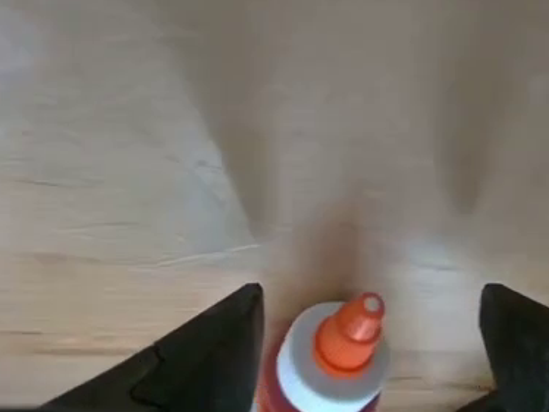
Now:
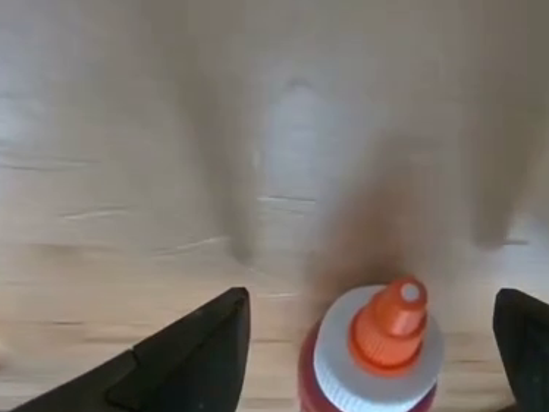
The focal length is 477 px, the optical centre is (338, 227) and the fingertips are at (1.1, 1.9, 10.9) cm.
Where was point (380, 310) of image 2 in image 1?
[345, 318]
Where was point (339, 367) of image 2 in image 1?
[303, 368]
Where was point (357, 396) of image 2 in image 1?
[316, 396]
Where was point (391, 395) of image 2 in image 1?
[345, 395]
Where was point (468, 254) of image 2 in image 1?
[412, 278]
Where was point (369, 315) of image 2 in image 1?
[333, 323]
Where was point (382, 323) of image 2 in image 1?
[346, 330]
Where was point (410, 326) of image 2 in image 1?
[369, 333]
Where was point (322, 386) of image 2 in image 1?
[284, 387]
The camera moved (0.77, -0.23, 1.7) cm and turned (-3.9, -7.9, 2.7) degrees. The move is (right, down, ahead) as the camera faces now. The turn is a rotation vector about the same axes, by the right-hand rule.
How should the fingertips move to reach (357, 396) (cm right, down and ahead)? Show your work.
In image 1: (316, 396)
Lens distortion: small
With the camera's turn undone = (316, 396) rotated by (3.9, 7.9, -2.7) degrees = (389, 360)
Parallax in y = 360 - 396 = -36 px
Pixels from centre = 360 - 227 = 133 px
Depth = (focal length * move down - pixels from centre * move ahead) / parallax = (477 * (-0.23) - 133 * 1.7) / (-36) = (-109.71 - 226.1) / (-36) = -335.81 / (-36) = 9.3 cm
Right of the camera = (x - centre x) * depth / focal length = (357 - 338) * 9.3 / 477 = 0.4 cm
Down from the camera = (y - centre y) * depth / focal length = (396 - 227) * 9.3 / 477 = 3.3 cm
Offset = (right, down, depth) - fingertips = (0.4, 3.3, 9.3) - (1.1, 1.9, 10.9) = (-0.7, 1.4, -1.6) cm
Between the fingers? yes
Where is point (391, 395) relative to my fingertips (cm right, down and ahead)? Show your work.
In image 1: (345, 395)
Lens distortion: small
With the camera's turn undone = (345, 395) rotated by (3.9, 7.9, -2.7) degrees = (418, 359)
Parallax in y = 359 - 395 = -36 px
Pixels from centre = 359 - 227 = 132 px
Depth = (focal length * move down - pixels from centre * move ahead) / parallax = (477 * (-0.23) - 132 * 1.7) / (-36) = (-109.71 - 224.4) / (-36) = -334.11 / (-36) = 9.3 cm
Right of the camera = (x - centre x) * depth / focal length = (391 - 338) * 9.3 / 477 = 1.0 cm
Down from the camera = (y - centre y) * depth / focal length = (395 - 227) * 9.3 / 477 = 3.3 cm
Offset = (right, down, depth) - fingertips = (1.0, 3.3, 9.3) - (1.1, 1.9, 10.9) = (-0.1, 1.4, -1.6) cm
Between the fingers? yes
